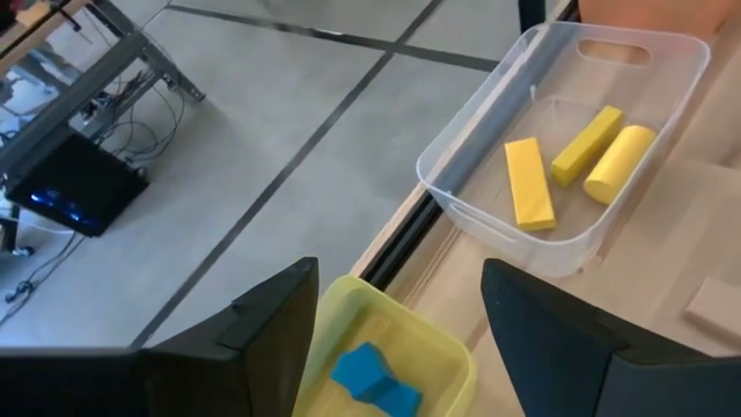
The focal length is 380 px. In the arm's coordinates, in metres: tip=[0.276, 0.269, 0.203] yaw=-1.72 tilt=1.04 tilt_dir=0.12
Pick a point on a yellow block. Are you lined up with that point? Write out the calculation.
Yellow block: pixel (528, 185)
Where the gripper would land if lowered vertically: (511, 399)
Error right in the image ≈ 0.052 m
Error up in the image ≈ 0.161 m
Image right, in the arm's axes = (cos(yaw), sin(yaw)) = (cos(-1.72), sin(-1.72)) = (-0.149, -0.989)
Image up, in the arm's axes = (-sin(yaw), cos(yaw)) = (0.989, -0.149)
Move = error right × image right + error up × image up = 0.052 × (-0.149, -0.989) + 0.161 × (0.989, -0.149) = (0.151, -0.075) m
Goal = tip + move = (0.276, 0.269) + (0.151, -0.075) = (0.427, 0.194) m
Distance to move = √(0.151² + (-0.075)²) = 0.169 m
Lined up (within 0.02 m)? 0.169 ≥ 0.02, so no
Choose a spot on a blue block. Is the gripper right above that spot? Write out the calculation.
Blue block: pixel (361, 372)
Where the gripper would land if lowered vertically: (511, 399)
Error right in the image ≈ -0.096 m
Error up in the image ≈ 0.018 m
Image right, in the arm's axes = (cos(yaw), sin(yaw)) = (cos(-1.72), sin(-1.72)) = (-0.149, -0.989)
Image up, in the arm's axes = (-sin(yaw), cos(yaw)) = (0.989, -0.149)
Move = error right × image right + error up × image up = -0.096 × (-0.149, -0.989) + 0.018 × (0.989, -0.149) = (0.032, 0.092) m
Goal = tip + move = (0.276, 0.269) + (0.032, 0.092) = (0.308, 0.361) m
Distance to move = √(0.032² + 0.092²) = 0.097 m
Lined up (within 0.02 m)? 0.097 ≥ 0.02, so no
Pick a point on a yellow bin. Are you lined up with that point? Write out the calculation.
Yellow bin: pixel (361, 317)
Where the gripper would land if lowered vertically: (511, 399)
Error right in the image ≈ -0.113 m
Error up in the image ≈ 0.073 m
Image right, in the arm's axes = (cos(yaw), sin(yaw)) = (cos(-1.72), sin(-1.72)) = (-0.149, -0.989)
Image up, in the arm's axes = (-sin(yaw), cos(yaw)) = (0.989, -0.149)
Move = error right × image right + error up × image up = -0.113 × (-0.149, -0.989) + 0.073 × (0.989, -0.149) = (0.089, 0.101) m
Goal = tip + move = (0.276, 0.269) + (0.089, 0.101) = (0.365, 0.370) m
Distance to move = √(0.089² + 0.101²) = 0.135 m
Lined up (within 0.02 m)? 0.135 ≥ 0.02, so no
